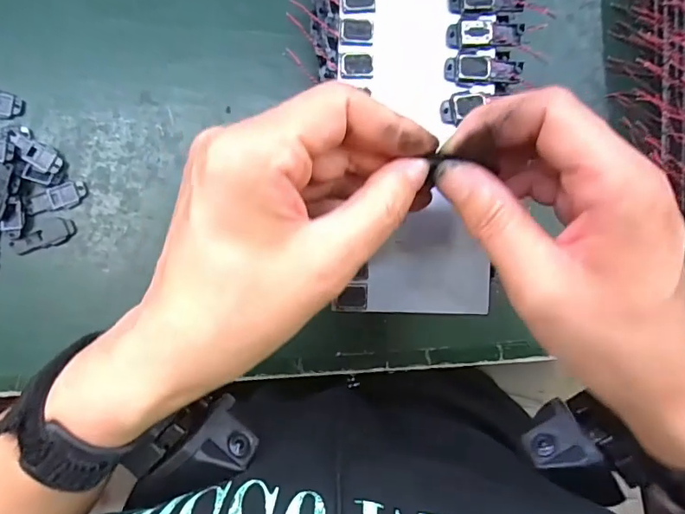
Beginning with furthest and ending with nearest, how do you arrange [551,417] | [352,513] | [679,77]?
[679,77], [551,417], [352,513]

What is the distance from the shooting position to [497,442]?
270 millimetres

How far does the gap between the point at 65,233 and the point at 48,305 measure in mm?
48

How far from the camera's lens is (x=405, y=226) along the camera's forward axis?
257 millimetres

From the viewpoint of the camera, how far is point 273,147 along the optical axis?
15.7cm

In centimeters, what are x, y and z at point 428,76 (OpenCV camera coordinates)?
(4.4, -9.3, 25.8)

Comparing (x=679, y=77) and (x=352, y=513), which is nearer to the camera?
(x=352, y=513)

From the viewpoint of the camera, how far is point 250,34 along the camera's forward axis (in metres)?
0.331

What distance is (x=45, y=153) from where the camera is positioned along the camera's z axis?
0.321 meters

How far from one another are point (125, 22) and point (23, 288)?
0.599ft

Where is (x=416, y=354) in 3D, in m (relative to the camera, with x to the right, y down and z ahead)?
(0.050, 0.065, 0.338)

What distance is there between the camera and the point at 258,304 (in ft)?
0.544

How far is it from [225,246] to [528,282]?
109 millimetres

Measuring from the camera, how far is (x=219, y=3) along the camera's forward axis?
0.329 metres

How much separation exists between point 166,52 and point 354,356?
0.234m

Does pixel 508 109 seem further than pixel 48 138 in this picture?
No

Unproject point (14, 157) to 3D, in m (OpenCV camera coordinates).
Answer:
(-0.206, -0.063, 0.316)

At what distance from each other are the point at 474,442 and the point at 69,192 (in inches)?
11.35

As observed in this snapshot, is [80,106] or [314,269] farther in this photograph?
[80,106]

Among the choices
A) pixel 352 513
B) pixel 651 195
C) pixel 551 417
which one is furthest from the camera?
pixel 551 417

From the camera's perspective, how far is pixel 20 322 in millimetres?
323

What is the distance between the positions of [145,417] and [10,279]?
205 mm

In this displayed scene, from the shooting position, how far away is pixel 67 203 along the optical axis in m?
0.322
